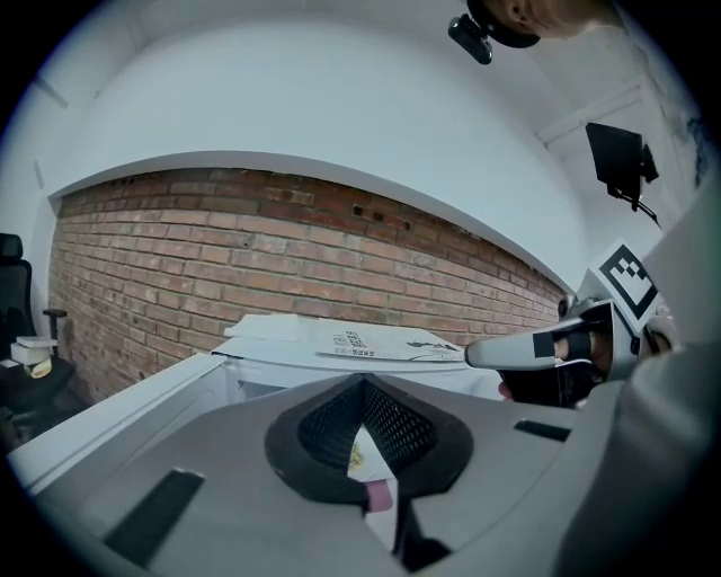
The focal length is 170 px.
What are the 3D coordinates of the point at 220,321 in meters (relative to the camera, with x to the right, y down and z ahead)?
(-0.459, 0.116, 0.457)

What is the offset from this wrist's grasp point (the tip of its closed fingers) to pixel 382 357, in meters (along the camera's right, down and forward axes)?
(0.020, 0.039, 0.098)

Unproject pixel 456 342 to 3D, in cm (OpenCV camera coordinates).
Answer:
(42.4, 24.7, 67.5)

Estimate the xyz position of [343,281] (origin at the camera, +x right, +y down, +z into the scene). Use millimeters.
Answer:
(-59, -17, 552)

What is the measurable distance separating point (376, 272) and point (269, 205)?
42.8 cm

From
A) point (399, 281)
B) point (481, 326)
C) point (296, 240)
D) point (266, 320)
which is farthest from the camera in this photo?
point (481, 326)

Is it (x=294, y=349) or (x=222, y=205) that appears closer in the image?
(x=294, y=349)

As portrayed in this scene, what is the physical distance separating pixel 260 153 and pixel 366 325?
548mm

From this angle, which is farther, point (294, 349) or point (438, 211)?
point (438, 211)

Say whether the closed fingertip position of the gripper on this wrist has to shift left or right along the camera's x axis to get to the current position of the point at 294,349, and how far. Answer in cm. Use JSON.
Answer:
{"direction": "left", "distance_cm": 9.1}

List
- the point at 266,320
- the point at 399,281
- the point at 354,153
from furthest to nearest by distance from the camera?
the point at 399,281
the point at 354,153
the point at 266,320

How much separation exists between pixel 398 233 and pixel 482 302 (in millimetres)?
535

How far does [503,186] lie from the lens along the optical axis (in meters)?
0.579

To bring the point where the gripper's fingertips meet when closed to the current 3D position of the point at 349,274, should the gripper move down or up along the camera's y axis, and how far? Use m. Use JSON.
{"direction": "up", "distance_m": 0.093}

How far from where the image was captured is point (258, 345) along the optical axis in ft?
0.616

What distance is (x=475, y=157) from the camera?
0.535 m

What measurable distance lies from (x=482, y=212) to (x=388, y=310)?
0.521m

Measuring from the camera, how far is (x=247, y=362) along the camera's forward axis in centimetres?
15.5

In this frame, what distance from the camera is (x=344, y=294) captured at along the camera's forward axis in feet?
1.813

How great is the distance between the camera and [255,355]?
16.5cm

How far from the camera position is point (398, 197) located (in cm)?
53.3

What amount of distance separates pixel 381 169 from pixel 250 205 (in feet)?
1.432

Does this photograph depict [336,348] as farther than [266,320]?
No

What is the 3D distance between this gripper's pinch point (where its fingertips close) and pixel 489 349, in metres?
0.099

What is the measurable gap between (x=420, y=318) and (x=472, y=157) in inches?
27.85

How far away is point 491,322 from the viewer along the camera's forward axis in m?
0.736

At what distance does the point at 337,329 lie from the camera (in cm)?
30.8
